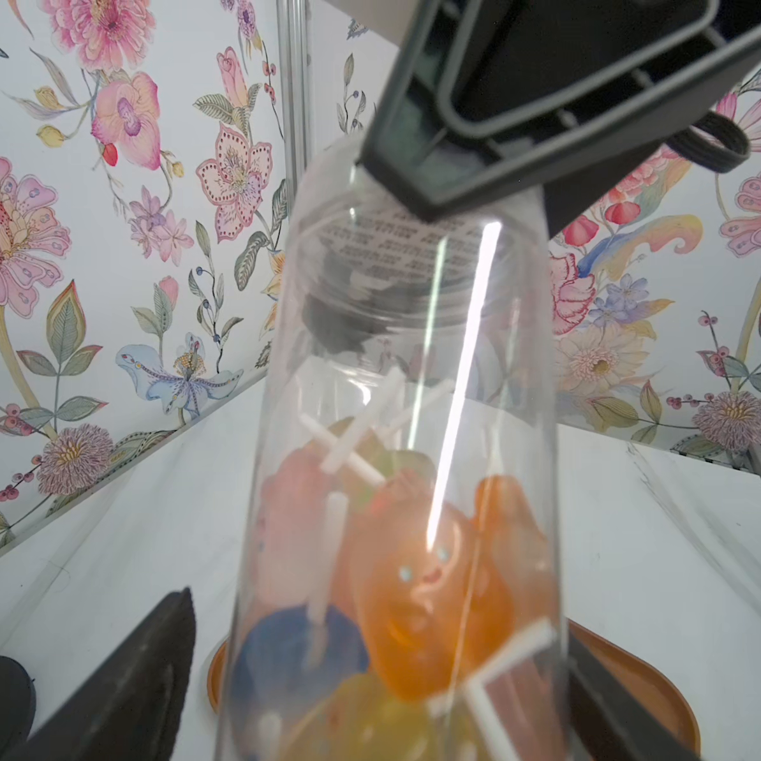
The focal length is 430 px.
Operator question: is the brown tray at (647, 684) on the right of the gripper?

yep

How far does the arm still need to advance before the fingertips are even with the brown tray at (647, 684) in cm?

13.0

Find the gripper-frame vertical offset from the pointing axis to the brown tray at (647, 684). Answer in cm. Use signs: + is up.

-25.9

